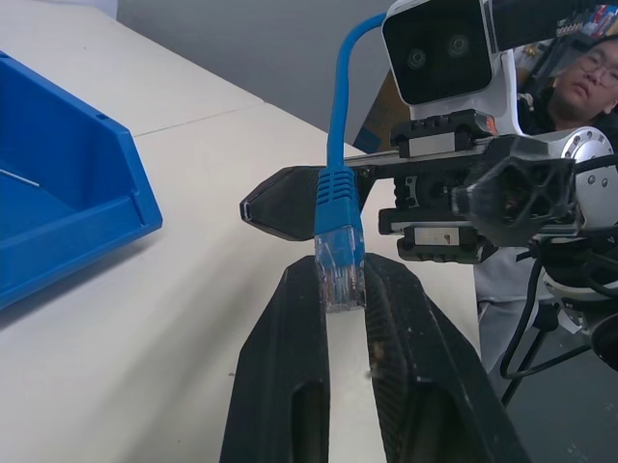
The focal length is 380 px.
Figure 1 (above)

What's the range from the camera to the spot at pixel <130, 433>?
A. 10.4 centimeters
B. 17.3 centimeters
B
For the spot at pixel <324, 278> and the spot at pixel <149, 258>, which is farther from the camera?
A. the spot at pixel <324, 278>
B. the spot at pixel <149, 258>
B
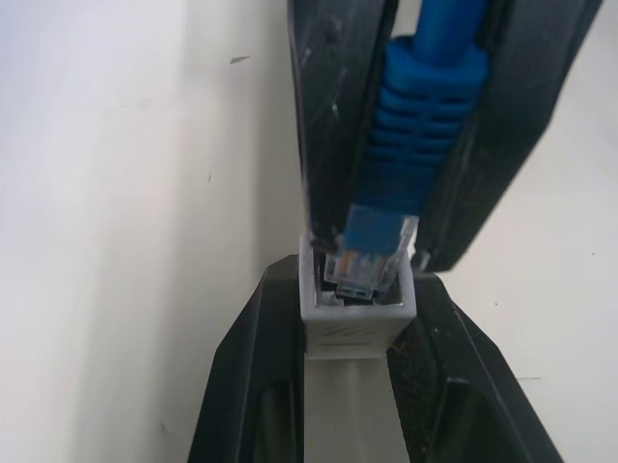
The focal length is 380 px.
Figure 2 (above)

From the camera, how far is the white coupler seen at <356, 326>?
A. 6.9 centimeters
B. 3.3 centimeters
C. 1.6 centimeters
A
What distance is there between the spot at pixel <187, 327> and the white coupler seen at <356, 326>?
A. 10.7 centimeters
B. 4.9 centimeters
B
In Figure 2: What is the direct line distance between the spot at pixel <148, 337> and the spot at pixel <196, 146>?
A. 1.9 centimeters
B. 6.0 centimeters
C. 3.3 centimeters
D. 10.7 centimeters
B
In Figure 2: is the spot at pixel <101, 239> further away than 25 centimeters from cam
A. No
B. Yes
A
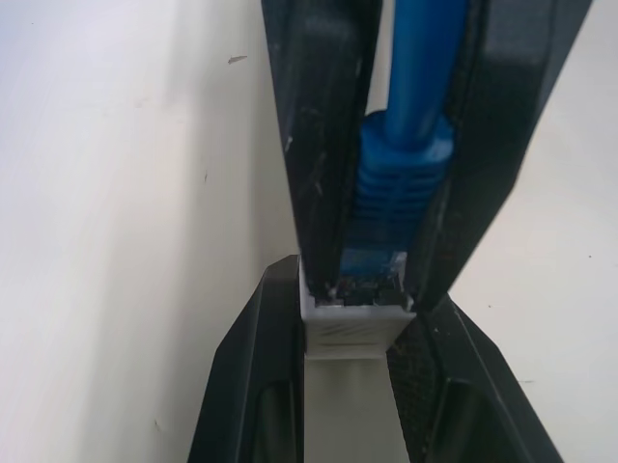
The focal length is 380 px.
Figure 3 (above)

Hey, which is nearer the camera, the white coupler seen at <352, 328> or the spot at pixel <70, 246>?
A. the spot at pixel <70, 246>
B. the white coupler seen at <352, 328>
B
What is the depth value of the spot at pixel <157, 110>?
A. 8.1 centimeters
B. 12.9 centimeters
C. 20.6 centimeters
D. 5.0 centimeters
B
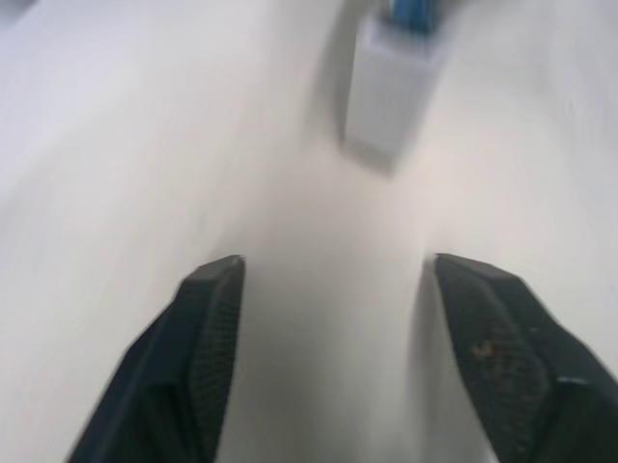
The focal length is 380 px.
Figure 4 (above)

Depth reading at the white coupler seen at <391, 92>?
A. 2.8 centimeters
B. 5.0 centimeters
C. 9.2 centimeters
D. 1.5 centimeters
C
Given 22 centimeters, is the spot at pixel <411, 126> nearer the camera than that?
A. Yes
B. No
A
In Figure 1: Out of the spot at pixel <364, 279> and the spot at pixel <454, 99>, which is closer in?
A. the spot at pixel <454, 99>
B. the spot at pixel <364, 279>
B
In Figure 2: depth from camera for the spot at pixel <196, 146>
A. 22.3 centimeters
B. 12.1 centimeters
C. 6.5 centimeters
B
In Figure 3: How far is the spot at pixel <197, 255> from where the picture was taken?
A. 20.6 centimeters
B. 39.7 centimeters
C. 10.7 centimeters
C
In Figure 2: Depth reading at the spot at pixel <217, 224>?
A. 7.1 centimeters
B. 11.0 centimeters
B
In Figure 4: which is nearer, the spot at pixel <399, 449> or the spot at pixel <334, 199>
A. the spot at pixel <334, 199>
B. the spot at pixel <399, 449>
B
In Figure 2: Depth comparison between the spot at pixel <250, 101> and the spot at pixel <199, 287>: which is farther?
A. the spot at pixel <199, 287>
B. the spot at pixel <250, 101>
B
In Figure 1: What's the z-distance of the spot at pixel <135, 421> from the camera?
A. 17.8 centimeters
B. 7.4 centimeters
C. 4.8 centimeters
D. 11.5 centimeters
A
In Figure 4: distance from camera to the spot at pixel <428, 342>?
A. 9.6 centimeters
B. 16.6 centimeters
A
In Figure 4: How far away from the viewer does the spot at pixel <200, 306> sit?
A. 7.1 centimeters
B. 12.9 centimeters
A
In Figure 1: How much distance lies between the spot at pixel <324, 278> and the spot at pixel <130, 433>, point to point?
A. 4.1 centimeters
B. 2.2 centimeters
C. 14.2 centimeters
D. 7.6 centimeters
C
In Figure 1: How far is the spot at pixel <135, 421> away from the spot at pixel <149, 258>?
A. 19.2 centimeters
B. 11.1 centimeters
B
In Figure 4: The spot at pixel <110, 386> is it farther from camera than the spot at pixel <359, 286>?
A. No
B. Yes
A
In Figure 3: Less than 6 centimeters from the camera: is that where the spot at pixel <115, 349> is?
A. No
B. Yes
A
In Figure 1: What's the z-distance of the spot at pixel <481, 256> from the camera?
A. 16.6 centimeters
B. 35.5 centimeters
A
